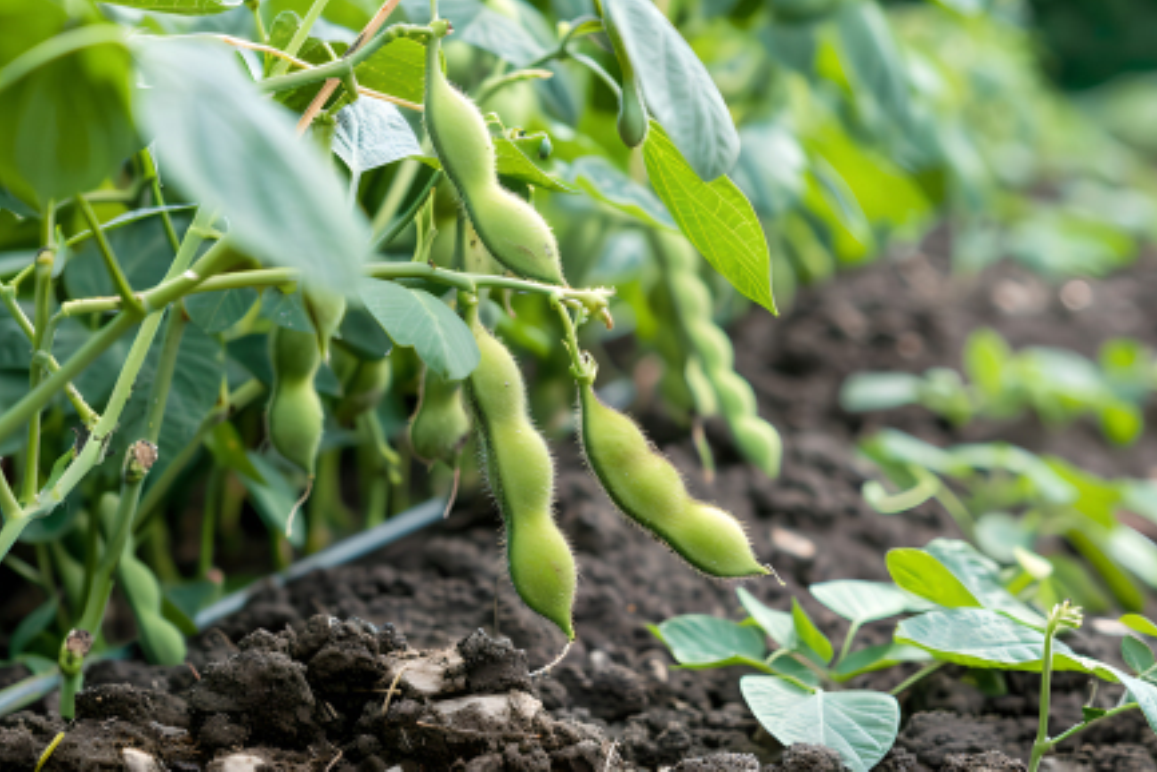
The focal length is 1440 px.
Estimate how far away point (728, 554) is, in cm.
30.4
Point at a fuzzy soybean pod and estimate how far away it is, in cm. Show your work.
Pixel: (522, 484)
Edge pixels: (474, 319), (567, 637)
Apparent span = sqrt((567 - 474)^2 + (637 - 319)^2) = 331 px
Actual span: about 6.9 cm
Depth = focal length * actual span / apparent span = 1440 * 6.9 / 331 = 30.0 cm
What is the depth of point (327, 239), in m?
0.192
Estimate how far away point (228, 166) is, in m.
0.194
